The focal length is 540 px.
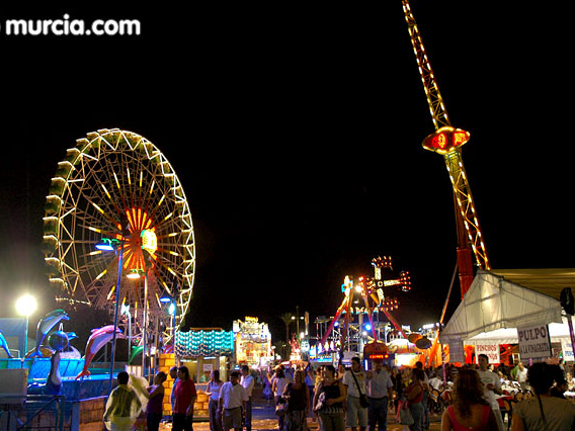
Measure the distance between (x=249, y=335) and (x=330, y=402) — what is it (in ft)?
190

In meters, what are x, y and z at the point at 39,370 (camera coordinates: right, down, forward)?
(-8.61, 5.40, 18.62)

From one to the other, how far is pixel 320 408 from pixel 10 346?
23348 millimetres

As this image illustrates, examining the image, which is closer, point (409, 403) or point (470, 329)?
point (409, 403)

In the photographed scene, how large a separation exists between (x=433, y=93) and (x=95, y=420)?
1592 inches

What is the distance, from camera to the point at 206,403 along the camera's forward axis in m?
17.9

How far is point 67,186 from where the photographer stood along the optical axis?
2494cm

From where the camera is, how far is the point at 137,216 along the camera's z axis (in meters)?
28.6

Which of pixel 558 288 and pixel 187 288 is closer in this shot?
pixel 558 288

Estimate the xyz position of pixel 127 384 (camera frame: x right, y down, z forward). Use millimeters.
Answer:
(-2317, 2448, 7751)

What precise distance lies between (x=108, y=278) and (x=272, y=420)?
13.3m

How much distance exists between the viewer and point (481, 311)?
11996 millimetres

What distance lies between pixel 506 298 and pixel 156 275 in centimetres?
2259

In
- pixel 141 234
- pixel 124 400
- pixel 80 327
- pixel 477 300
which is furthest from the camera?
pixel 80 327

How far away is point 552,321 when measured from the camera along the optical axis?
8.34m

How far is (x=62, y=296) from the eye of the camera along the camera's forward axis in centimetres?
2351

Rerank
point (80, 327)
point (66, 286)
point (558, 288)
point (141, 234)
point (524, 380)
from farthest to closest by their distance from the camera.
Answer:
1. point (80, 327)
2. point (141, 234)
3. point (66, 286)
4. point (524, 380)
5. point (558, 288)

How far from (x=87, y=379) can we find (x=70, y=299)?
1040cm

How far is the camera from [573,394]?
36.8 ft

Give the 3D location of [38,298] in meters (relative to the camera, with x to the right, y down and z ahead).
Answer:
(-19.56, 6.57, 42.15)

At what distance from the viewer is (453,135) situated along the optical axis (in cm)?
4007

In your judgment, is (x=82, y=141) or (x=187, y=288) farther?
(x=187, y=288)

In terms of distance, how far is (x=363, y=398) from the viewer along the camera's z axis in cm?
983
